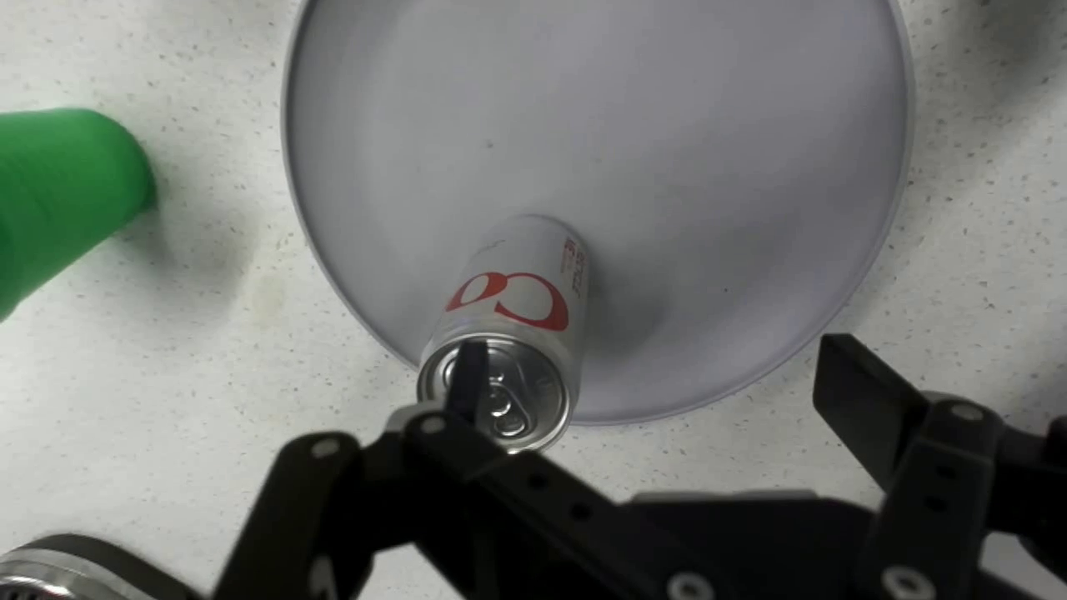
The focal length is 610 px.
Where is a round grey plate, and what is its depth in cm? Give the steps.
Pixel: (687, 123)
Edges: (299, 212), (894, 212)
Size in the image = 894 - 299 = 595 px
Physical size: about 26.3 cm
Depth = focal length * physical size / size in the image = 610 * 26.3 / 595 = 27.0 cm
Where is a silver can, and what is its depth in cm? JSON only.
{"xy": [517, 301], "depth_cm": 20.6}
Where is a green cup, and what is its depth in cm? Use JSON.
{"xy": [76, 172], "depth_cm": 24.8}
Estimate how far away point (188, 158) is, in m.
0.287
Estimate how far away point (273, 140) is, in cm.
28.0
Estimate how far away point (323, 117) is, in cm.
26.9
